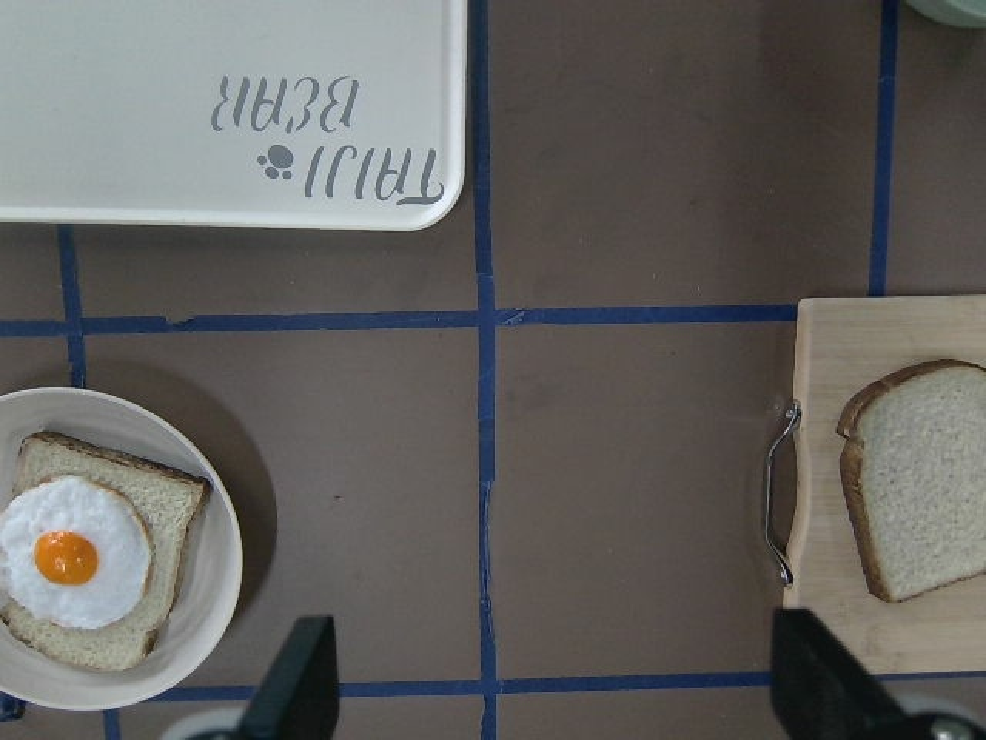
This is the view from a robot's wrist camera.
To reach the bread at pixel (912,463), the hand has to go right.
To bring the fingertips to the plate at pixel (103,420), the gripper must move 0.244 m left, 0.005 m up and 0.262 m forward.
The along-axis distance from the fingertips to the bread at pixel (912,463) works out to 0.262 m.
